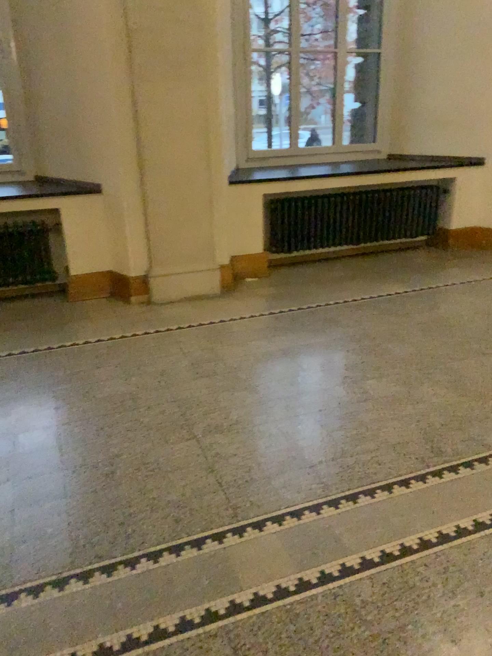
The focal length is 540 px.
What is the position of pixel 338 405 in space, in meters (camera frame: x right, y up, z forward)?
(0.49, -0.44, 2.83)

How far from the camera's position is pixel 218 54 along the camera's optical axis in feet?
13.6

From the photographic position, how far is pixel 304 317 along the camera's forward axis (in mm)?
4035

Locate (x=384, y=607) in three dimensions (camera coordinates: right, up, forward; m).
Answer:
(0.43, -0.89, 1.68)

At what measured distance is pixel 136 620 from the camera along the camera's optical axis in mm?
1641

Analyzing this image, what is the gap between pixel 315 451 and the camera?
2459mm

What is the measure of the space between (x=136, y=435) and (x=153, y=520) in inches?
24.1

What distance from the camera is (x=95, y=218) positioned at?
4438mm

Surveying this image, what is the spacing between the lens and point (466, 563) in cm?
182

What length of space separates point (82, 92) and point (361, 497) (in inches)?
143

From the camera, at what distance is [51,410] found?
2.85 meters

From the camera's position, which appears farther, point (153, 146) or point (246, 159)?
point (246, 159)

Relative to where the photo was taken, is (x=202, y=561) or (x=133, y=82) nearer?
(x=202, y=561)

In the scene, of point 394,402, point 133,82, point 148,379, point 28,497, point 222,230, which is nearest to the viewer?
point 28,497

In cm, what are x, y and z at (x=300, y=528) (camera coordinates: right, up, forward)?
(20, -77, 201)

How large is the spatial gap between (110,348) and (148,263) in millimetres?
1033

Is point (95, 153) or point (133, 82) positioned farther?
point (95, 153)

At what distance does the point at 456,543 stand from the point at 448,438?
2.31 ft

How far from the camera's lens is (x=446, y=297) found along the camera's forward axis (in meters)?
4.38

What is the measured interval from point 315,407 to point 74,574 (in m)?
1.43

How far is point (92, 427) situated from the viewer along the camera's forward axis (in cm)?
267

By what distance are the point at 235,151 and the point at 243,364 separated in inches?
91.2

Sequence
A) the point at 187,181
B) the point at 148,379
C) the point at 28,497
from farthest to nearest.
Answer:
the point at 187,181, the point at 148,379, the point at 28,497
